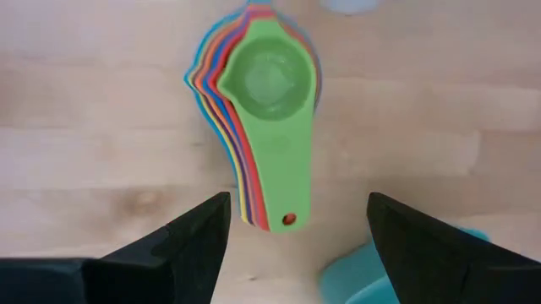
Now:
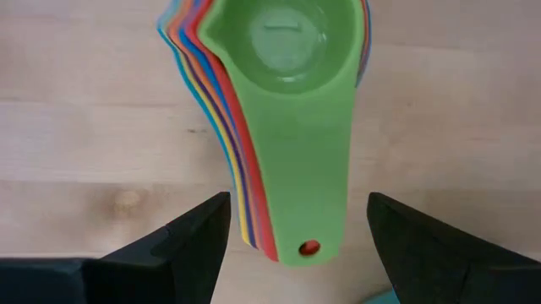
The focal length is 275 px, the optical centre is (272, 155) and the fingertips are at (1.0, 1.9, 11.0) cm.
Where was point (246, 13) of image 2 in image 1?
[243, 70]
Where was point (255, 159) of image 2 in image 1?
[255, 165]
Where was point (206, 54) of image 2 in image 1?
[221, 98]
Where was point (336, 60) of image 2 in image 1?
[299, 98]
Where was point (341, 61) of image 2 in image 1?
[303, 99]
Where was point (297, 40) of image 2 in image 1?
[275, 85]
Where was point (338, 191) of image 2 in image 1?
[305, 182]
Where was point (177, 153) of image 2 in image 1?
[184, 162]
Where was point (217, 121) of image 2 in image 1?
[227, 140]
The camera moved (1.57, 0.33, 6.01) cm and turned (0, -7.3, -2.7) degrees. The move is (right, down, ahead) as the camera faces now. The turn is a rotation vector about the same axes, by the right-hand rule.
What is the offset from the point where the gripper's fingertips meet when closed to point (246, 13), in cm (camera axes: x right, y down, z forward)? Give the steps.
In image 1: (243, 70)
Lens distortion: small
Corrected for the turn = (243, 70) rotated by (0, 7.3, 2.7) degrees = (282, 70)
Shift in y = 70 - 13 = 57 px
Pixels from centre = 70 - 155 = -85 px
Depth = (focal length * move down - pixels from centre * move ahead) / shift = (275 * 0.33 - (-85) * 6.01) / 57 = (90.75 - (-510.85)) / 57 = 601.6 / 57 = 10.6 cm
Right of the camera = (x - centre x) * depth / focal length = (246 - 272) * 10.6 / 275 = -1.0 cm
Down from the camera = (y - centre y) * depth / focal length = (13 - 155) * 10.6 / 275 = -5.5 cm
From the fingertips = (right, down, depth) - fingertips = (-1.0, -5.5, 10.6) - (1.0, 1.9, 11.0) = (-2.0, -7.4, -0.4) cm
If I closed now, would that point be between the fingertips? no
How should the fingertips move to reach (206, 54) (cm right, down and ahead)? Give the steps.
In image 1: (221, 98)
Lens distortion: small
Corrected for the turn = (221, 98) rotated by (0, 7.3, 2.7) degrees = (259, 97)
Shift in x = 259 - 206 = 53 px
Pixels from centre = 259 - 272 = -13 px
Depth = (focal length * move right - pixels from centre * move ahead) / shift = (275 * 1.57 - (-13) * 6.01) / 53 = (431.75 - (-78.13)) / 53 = 509.88 / 53 = 9.6 cm
Right of the camera = (x - centre x) * depth / focal length = (206 - 272) * 9.6 / 275 = -2.3 cm
Down from the camera = (y - centre y) * depth / focal length = (54 - 155) * 9.6 / 275 = -3.5 cm
From the fingertips = (right, down, depth) - fingertips = (-2.3, -3.5, 9.6) - (1.0, 1.9, 11.0) = (-3.3, -5.4, -1.4) cm
If I closed now, would that point be between the fingertips? no
